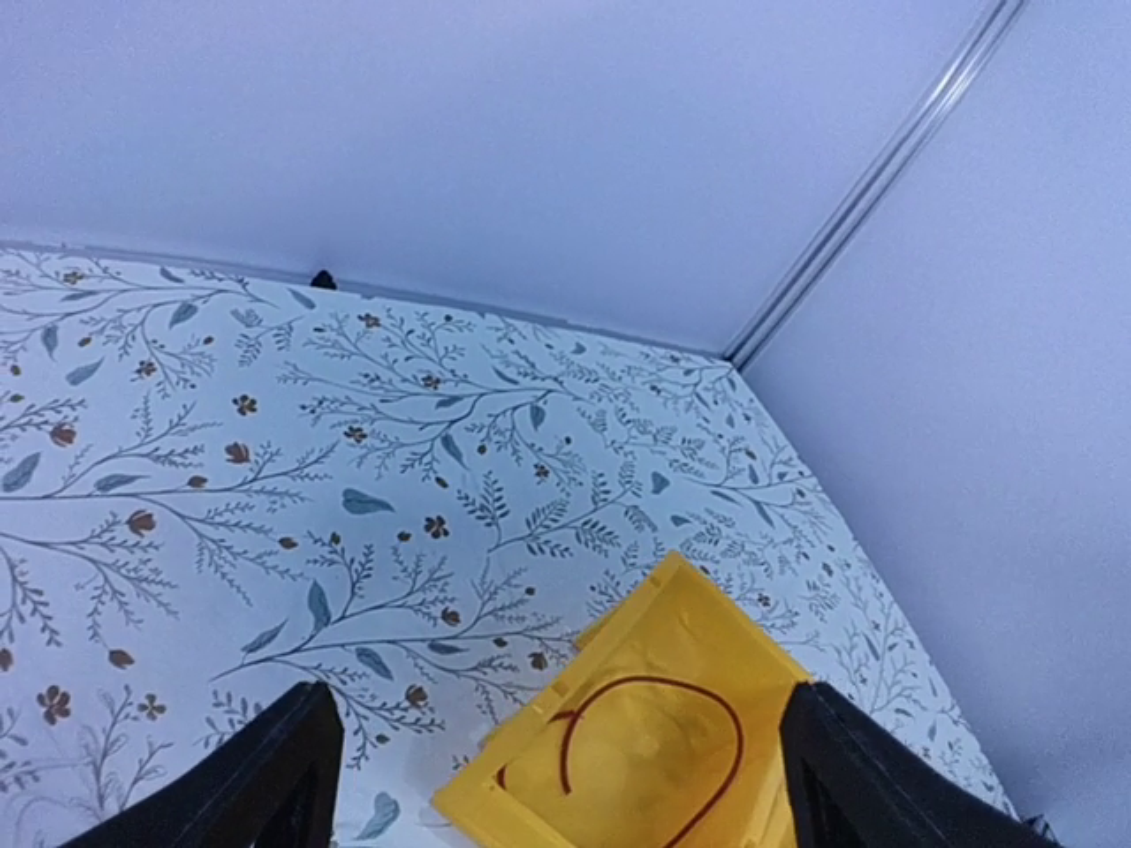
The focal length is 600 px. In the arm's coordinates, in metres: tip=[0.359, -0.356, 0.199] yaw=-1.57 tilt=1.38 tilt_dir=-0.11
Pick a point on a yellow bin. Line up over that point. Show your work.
Yellow bin: pixel (532, 778)
Where the gripper would land: below the image
Gap right in the image ≈ 0.091 m
Gap up in the image ≈ 0.055 m
Image right, in the arm's axes = (cos(yaw), sin(yaw)) = (cos(-1.57), sin(-1.57)) = (0.001, -1.000)
Image up, in the arm's axes = (-sin(yaw), cos(yaw)) = (1.000, 0.001)
Move = gap right * image right + gap up * image up = 0.091 * (0.001, -1.000) + 0.055 * (1.000, 0.001) = (0.055, -0.091) m
Target = tip + move = (0.359, -0.356) + (0.055, -0.091) = (0.414, -0.447) m
Length of the move = sqrt(0.055^2 + (-0.091)^2) = 0.106 m
Lined up before moving (within 0.02 m)? 0.106 >= 0.02, so no
